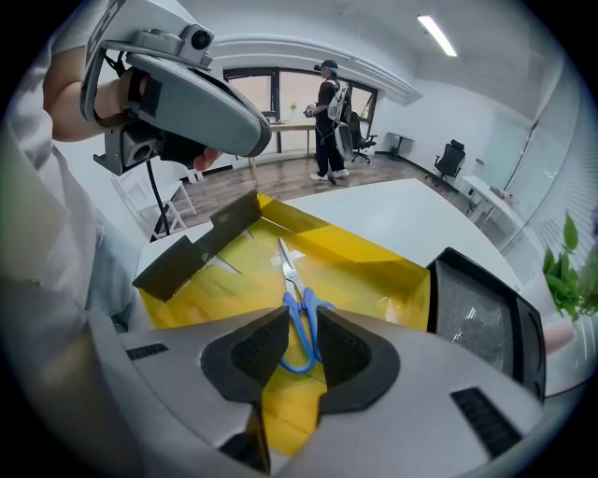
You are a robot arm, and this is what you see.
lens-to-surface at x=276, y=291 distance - 151mm
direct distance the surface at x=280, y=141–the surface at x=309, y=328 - 3205mm
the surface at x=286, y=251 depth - 185mm
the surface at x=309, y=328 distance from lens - 123mm
